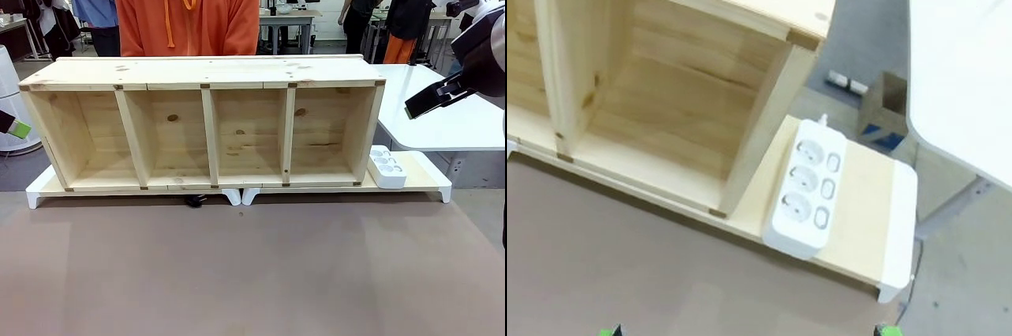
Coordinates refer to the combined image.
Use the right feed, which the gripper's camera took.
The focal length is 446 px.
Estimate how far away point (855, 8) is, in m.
2.406
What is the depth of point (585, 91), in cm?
44.6
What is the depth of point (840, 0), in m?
2.405
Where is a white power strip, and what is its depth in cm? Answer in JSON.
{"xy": [803, 184], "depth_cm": 51.9}
